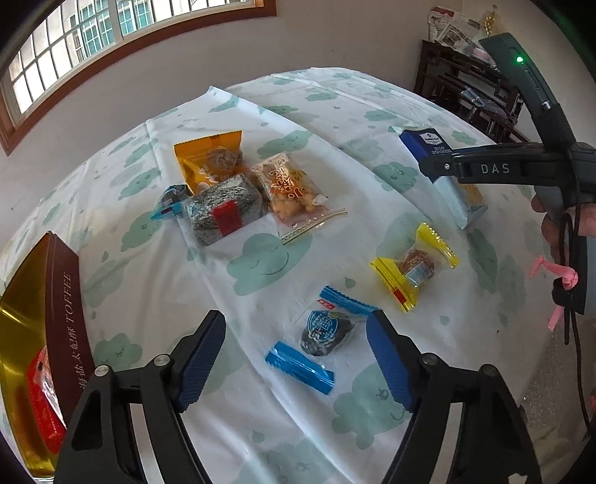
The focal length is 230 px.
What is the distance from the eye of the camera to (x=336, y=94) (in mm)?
361

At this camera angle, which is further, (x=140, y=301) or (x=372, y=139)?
(x=372, y=139)

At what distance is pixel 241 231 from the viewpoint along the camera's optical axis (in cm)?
18.2

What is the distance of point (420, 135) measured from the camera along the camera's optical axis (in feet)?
0.607

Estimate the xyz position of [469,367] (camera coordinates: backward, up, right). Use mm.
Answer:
(-110, -79, 119)

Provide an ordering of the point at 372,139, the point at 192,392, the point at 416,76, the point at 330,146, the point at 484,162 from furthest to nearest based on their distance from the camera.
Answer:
the point at 416,76 > the point at 372,139 > the point at 330,146 > the point at 484,162 > the point at 192,392

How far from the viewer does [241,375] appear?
0.123 meters

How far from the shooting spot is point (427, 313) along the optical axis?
13.6 centimetres

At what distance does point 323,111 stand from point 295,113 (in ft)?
0.141

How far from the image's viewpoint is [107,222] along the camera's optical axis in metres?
0.203

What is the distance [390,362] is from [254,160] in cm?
23.0

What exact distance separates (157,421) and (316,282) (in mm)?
128

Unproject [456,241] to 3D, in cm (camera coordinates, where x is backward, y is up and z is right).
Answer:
(-16.8, 1.1, 14.1)

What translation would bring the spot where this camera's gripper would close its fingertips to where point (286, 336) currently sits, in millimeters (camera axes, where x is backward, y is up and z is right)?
(-5, -17, -6)

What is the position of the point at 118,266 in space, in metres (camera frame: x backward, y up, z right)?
(-0.169, -0.012, -0.168)

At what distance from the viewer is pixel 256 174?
7.74 inches

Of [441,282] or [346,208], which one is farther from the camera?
[346,208]

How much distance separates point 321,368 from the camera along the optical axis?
118mm

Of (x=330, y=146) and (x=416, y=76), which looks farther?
(x=416, y=76)

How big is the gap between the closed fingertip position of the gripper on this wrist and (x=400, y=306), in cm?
7.1

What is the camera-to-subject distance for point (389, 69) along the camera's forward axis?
4.238ft

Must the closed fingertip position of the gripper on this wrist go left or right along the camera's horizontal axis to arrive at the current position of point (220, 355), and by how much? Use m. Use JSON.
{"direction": "left", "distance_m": 0.048}

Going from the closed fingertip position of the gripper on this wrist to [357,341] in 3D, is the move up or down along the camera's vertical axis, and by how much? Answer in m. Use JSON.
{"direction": "down", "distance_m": 0.020}

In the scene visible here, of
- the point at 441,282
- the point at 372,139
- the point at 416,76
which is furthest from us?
the point at 416,76

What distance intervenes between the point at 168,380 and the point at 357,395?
0.103 meters

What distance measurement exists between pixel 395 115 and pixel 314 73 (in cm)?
31.5

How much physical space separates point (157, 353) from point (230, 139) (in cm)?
18.8
